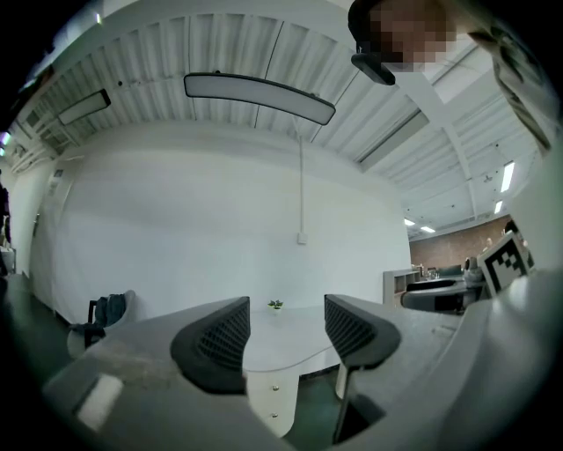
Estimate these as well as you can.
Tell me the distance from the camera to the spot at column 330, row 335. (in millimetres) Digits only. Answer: 94
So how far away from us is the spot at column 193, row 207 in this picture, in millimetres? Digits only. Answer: 898
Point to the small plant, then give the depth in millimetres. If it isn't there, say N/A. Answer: column 276, row 305, 826 mm
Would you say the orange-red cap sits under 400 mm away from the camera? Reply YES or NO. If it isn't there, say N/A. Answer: N/A
